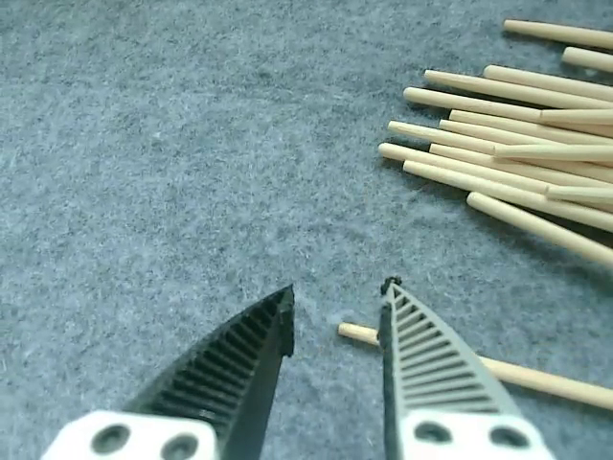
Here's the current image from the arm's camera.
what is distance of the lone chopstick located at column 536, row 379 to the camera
It's roughly 0.134 m from the lens.
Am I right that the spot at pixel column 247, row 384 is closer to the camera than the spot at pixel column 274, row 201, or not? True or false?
true
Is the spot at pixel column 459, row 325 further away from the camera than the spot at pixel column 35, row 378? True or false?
false
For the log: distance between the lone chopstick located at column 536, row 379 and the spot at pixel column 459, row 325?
Around 0.028 m.
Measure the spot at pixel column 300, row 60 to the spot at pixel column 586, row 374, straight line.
About 0.170 m, straight-line.
